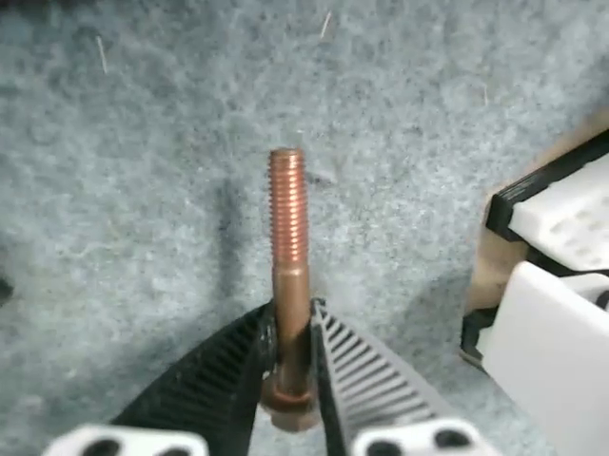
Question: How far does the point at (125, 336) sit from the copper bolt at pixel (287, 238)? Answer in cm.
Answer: 7.2cm

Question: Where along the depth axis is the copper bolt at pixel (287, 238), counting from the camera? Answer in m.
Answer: 0.108m

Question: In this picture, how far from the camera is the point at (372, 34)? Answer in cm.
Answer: 11.3cm

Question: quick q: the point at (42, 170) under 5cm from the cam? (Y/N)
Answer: N

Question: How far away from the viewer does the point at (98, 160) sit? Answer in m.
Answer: 0.114m

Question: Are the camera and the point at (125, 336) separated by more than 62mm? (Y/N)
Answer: Y

